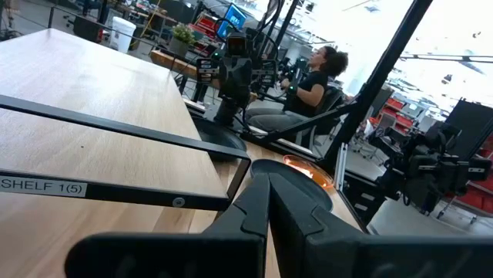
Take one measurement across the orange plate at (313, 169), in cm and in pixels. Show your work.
True size ≈ 17.1 cm
Edges: (286, 155), (333, 185)
Size in pixels = √((333 − 286)² + (185 − 155)²) = 56 px
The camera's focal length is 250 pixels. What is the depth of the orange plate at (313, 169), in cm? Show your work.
Distance = focal length × true size ÷ size in pixels = 250 × 17.1 ÷ 56 = 76.3 cm
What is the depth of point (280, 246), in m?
0.083
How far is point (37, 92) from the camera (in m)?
0.207
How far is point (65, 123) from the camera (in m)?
0.183
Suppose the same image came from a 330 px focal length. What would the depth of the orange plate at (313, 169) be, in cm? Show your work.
Distance = focal length × true size ÷ size in pixels = 330 × 17.1 ÷ 56 = 100.8 cm
